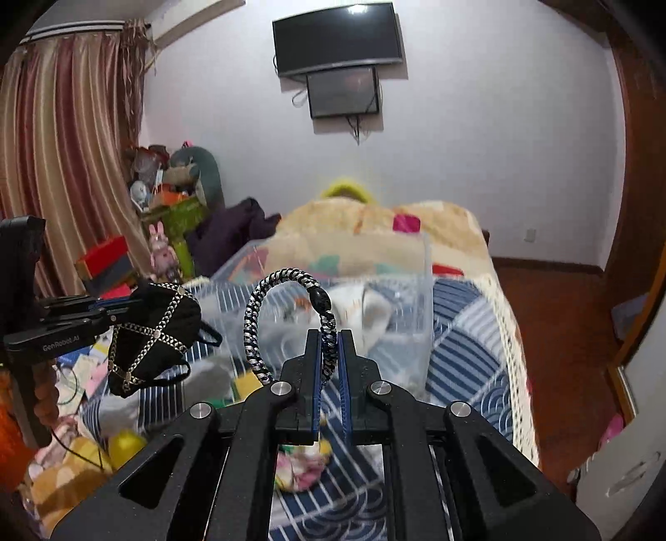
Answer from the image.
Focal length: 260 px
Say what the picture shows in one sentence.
The picture shows a gripper holding a braided loop over a messy bed in a room with striped curtains and wall-mounted screens.
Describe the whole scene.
A gripper's dark jaws hold a black-and-white braided loop in front of a cluttered bed with a blue patterned cover and a clear plastic bin. At the left, another dark gripper is next to a black item with patterned straps, near striped curtains and a pile of belongings. Two dark screens hang on the pale wall at the back, and a reddish-brown floor shows on the right.
What is the distance between the camera and the white cloth at (362, 308)?
approximately 234 millimeters
Give me the range from the camera to the point at (300, 462).
approximately 145 millimeters
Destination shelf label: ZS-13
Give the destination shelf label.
ZS-13
Where along the depth axis is point (388, 264), counting from the camera?
approximately 325 millimeters
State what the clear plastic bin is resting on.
The clear plastic bin is on the bed.
Report the depth value at point (463, 187).
approximately 1303 millimeters
